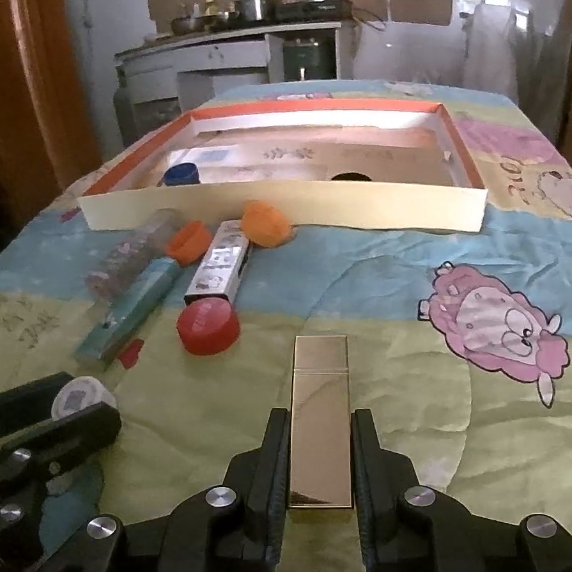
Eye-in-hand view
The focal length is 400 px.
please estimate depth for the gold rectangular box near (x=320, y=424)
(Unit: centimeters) 11.0 cm
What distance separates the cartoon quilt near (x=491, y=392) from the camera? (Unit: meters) 0.156 m
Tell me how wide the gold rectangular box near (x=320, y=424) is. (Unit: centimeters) 1.7 cm
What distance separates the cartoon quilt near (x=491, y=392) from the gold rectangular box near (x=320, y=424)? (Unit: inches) 3.4 in
